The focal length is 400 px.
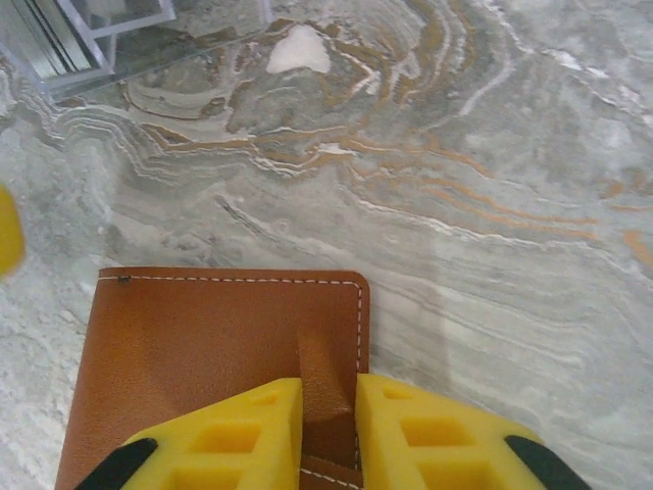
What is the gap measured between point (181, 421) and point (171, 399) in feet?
0.119

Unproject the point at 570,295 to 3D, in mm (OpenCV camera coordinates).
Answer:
(57, 12, 93)

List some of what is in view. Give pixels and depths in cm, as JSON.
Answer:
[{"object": "wallet", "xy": [204, 337], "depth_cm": 10.5}, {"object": "stand", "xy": [92, 37], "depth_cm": 12.9}]

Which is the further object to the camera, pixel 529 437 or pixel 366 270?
pixel 366 270

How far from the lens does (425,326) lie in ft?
0.331

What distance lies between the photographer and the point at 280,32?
0.132 meters

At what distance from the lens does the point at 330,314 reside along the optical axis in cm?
10.0

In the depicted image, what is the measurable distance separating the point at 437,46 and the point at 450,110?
0.070ft

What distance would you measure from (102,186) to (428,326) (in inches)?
4.69

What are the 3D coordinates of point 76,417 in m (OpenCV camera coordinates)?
(-0.069, 0.047, 0.108)

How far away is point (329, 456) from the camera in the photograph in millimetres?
93

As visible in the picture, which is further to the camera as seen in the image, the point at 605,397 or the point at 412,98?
the point at 412,98

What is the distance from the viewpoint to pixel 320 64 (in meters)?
0.125

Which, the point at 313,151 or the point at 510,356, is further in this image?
the point at 313,151

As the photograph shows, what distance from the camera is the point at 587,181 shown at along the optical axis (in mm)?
97

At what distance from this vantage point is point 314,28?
128 mm

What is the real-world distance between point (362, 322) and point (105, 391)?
72mm

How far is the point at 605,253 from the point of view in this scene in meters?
0.093
